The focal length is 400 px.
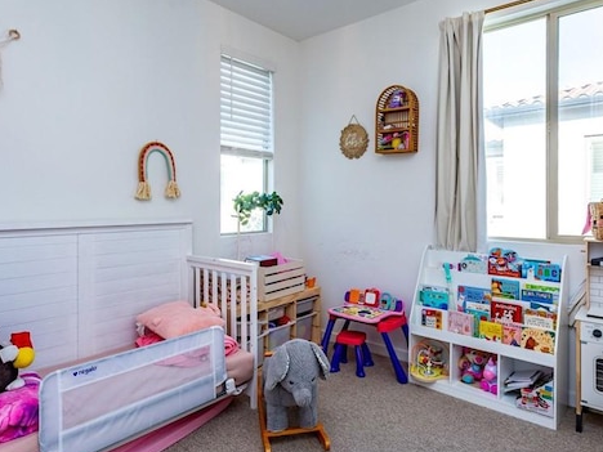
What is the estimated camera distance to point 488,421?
2.19 meters

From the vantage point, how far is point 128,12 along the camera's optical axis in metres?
2.54

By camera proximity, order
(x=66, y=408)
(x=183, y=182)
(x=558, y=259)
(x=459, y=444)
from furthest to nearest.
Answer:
(x=183, y=182)
(x=558, y=259)
(x=459, y=444)
(x=66, y=408)

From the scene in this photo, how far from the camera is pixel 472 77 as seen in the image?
8.45 feet

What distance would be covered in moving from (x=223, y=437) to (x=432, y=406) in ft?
3.95

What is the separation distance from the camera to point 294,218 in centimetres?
378

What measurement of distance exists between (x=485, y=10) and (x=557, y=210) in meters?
1.41

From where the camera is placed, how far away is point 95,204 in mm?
2435

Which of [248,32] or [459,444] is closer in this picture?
[459,444]

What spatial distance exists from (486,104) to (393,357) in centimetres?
189

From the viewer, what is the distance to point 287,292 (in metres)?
3.03

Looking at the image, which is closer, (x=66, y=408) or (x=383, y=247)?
(x=66, y=408)

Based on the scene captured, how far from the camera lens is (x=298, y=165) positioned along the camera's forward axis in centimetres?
378

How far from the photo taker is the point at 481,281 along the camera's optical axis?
2.58 metres

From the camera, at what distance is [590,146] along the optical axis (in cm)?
231

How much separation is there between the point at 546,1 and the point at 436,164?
1.20m

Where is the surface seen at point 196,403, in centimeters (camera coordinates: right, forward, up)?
(-51, 203, -87)

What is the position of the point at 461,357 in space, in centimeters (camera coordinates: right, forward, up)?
(107, 263, -87)

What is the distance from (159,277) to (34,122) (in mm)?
1131

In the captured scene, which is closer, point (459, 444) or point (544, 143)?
point (459, 444)

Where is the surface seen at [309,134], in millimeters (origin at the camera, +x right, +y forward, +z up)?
(85, 3696, 861)

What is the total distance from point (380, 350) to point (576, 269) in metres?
1.59

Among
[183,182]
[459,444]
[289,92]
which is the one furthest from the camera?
[289,92]
